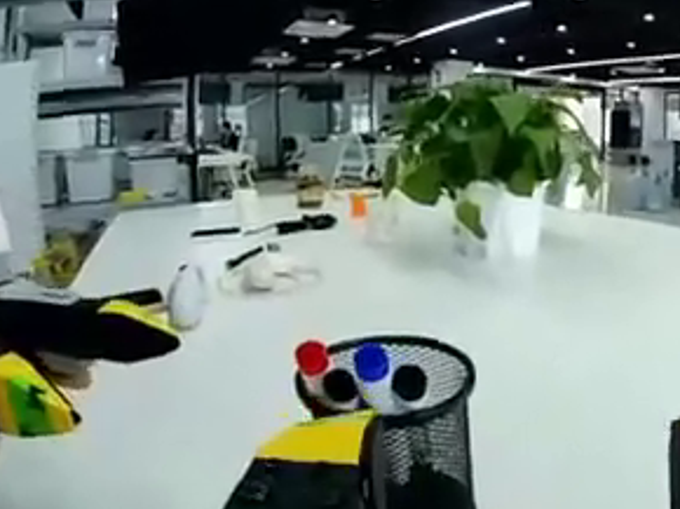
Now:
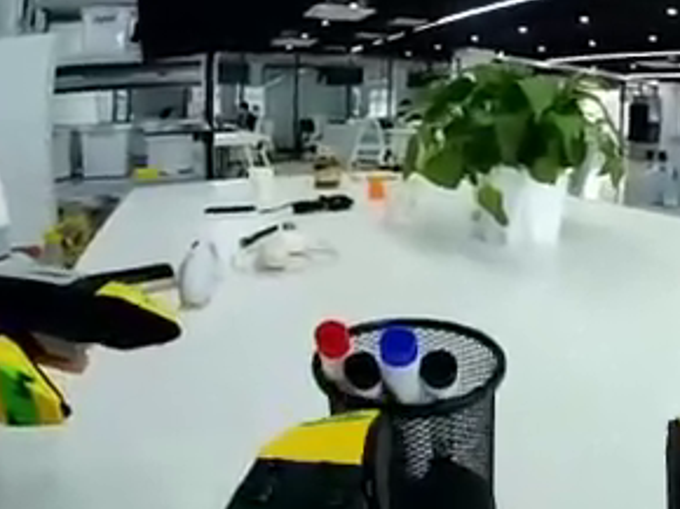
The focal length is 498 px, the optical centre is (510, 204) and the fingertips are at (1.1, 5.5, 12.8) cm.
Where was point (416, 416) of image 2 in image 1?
[393, 426]
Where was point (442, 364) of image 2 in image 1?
[412, 378]
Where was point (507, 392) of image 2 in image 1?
[478, 404]
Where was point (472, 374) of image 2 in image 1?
[442, 387]
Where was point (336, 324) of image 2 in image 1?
[315, 344]
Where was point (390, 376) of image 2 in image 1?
[365, 390]
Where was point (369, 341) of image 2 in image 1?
[345, 358]
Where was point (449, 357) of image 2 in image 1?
[420, 371]
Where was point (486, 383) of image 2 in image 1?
[456, 395]
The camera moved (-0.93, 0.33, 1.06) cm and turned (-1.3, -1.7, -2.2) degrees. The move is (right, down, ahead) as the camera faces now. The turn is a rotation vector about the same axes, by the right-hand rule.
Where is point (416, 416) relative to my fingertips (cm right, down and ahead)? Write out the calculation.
Match in image 1: (393, 426)
Lens distortion: too large to triangulate
Depth by eye ≈ 17.8 cm
Right of the camera ≈ -3.7 cm
Down from the camera ≈ 8.2 cm
Offset = (right, down, depth) - fingertips = (-3.7, 8.2, 17.8) - (1.1, 5.5, 12.8) = (-4.8, 2.7, 5.0) cm
Between the fingers? no
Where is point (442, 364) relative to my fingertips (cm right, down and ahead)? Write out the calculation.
Match in image 1: (412, 378)
Lens distortion: too large to triangulate
Depth by eye ≈ 17.9 cm
Right of the camera ≈ -2.6 cm
Down from the camera ≈ 6.0 cm
Offset = (right, down, depth) - fingertips = (-2.6, 6.0, 17.9) - (1.1, 5.5, 12.8) = (-3.7, 0.5, 5.1) cm
Between the fingers? no
